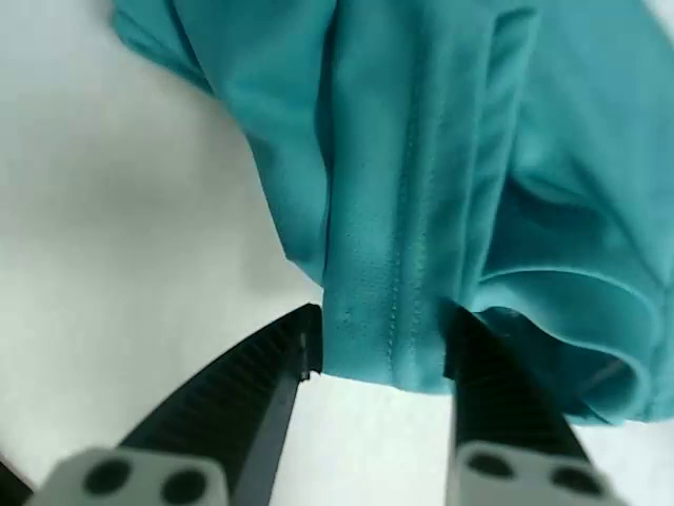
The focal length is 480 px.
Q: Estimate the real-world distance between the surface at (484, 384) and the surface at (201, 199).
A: About 11.9 cm apart.
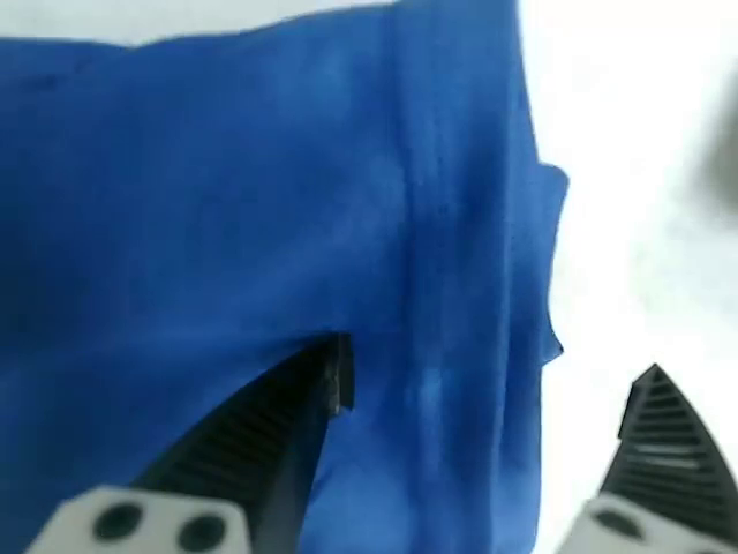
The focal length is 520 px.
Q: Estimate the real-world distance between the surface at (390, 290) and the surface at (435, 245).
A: About 1.6 cm apart.
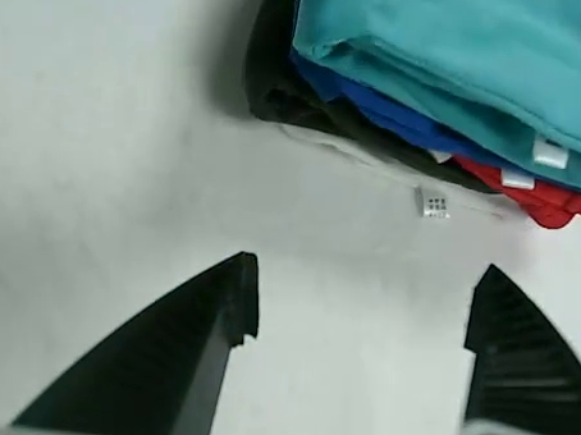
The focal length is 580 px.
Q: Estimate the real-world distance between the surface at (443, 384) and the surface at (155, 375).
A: About 19.6 cm apart.
